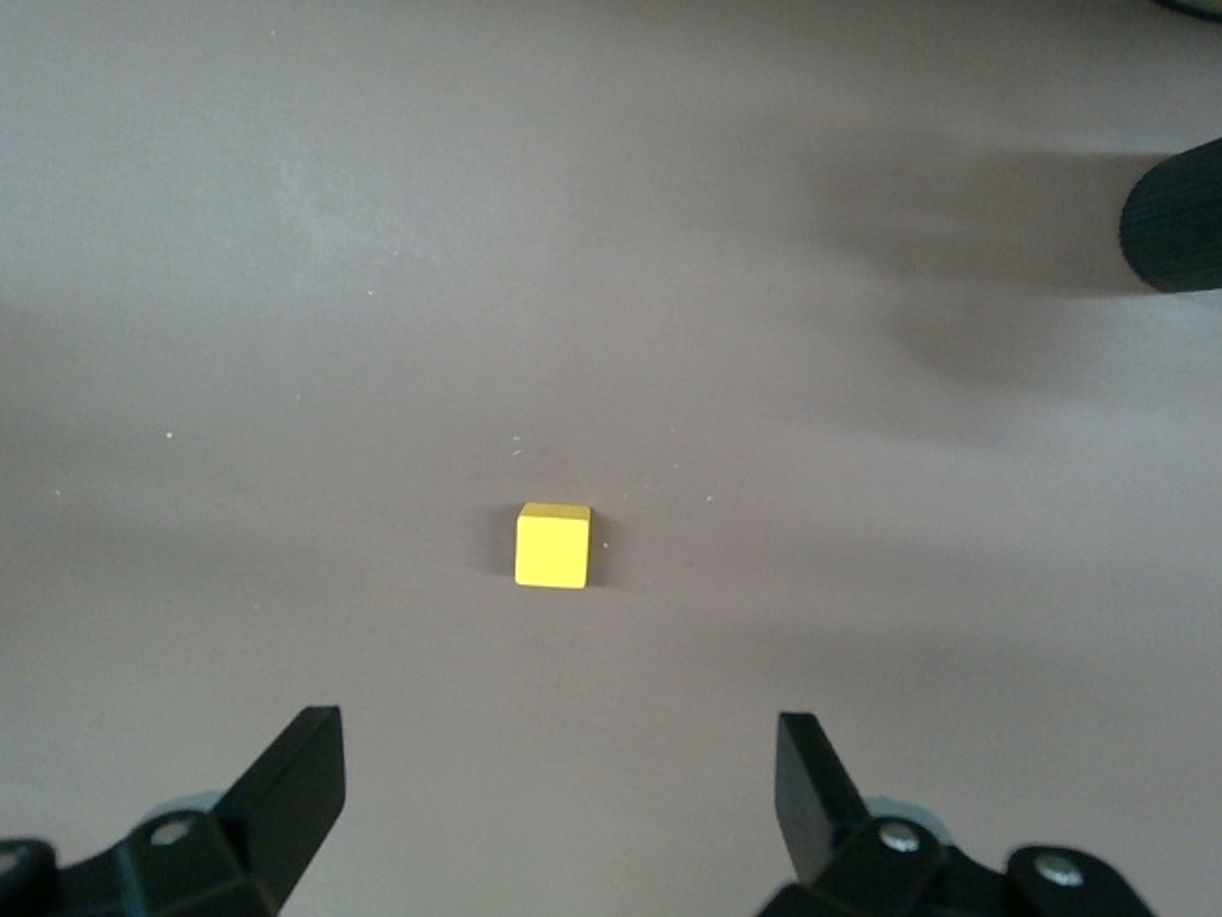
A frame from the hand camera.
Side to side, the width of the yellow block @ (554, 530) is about 4.9 cm.
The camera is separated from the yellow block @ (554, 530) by 51.0 cm.
